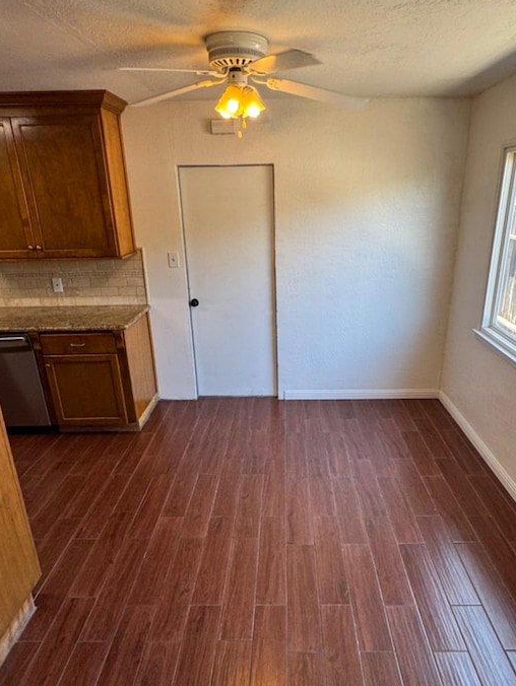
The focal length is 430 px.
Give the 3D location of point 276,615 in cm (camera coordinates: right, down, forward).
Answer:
(9, 121, 188)

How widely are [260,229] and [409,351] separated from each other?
5.51ft

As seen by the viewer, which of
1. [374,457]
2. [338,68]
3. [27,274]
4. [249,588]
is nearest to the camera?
[249,588]

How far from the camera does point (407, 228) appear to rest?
3.48 meters

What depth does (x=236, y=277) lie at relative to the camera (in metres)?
3.73

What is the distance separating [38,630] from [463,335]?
324 cm

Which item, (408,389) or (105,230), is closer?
(105,230)

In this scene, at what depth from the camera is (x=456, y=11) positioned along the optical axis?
1.69 meters

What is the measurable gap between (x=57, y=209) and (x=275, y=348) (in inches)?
79.3

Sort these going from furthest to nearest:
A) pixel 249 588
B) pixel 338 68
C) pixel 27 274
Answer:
1. pixel 27 274
2. pixel 338 68
3. pixel 249 588

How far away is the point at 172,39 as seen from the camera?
6.46 feet

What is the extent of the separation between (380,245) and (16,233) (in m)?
2.79

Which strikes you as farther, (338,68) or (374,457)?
(374,457)

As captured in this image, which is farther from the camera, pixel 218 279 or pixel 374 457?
pixel 218 279

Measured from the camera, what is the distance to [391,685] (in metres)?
1.57

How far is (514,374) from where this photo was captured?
100 inches

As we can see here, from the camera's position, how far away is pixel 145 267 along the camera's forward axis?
3699 mm

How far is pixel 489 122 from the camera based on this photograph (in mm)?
2912

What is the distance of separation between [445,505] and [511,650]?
0.89 m

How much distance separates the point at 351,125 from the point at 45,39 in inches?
83.5

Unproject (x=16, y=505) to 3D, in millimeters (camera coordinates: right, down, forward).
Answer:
(-1012, 689, 1857)

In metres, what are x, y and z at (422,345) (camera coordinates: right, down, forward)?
(1.46, 0.02, 3.75)

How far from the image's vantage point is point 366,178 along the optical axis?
339cm
